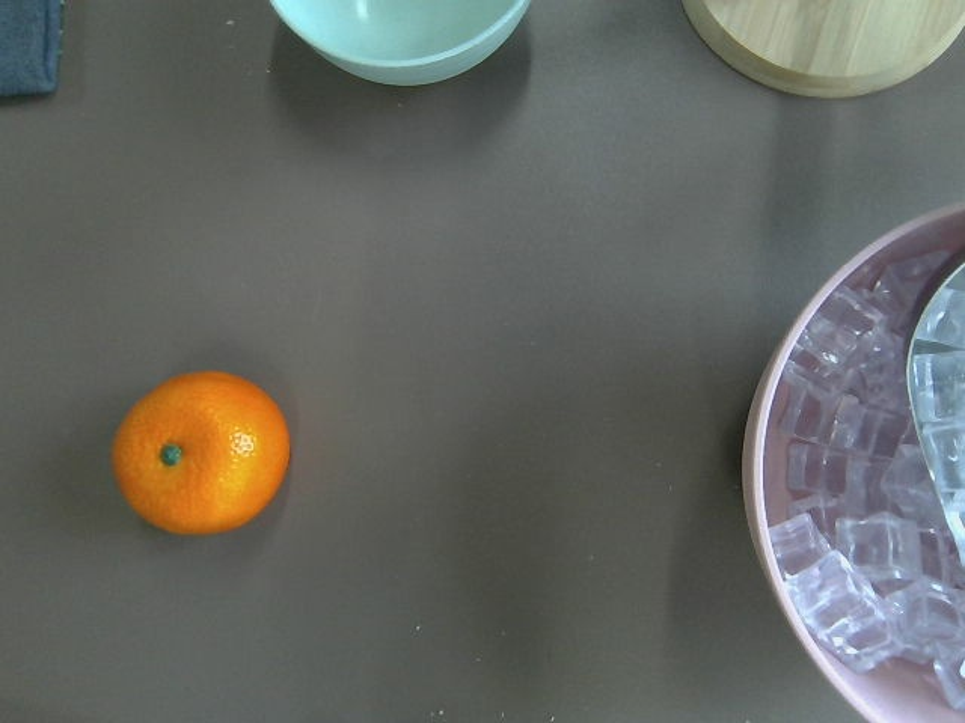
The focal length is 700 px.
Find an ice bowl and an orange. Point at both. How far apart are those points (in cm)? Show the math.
Ice bowl: at (893, 693), depth ≈ 26.2 cm
Orange: at (199, 458), depth ≈ 29.3 cm
Gap in the image plane ≈ 28.7 cm
Depth gap = 29.3 − 26.2 = 3.1 cm
Straight-line distance = √(gap in the image plane² + depth gap²) = √(28.7² + 3.1²) = 28.9 cm
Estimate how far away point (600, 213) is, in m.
0.35
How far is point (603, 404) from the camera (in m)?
0.34
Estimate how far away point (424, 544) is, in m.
0.34
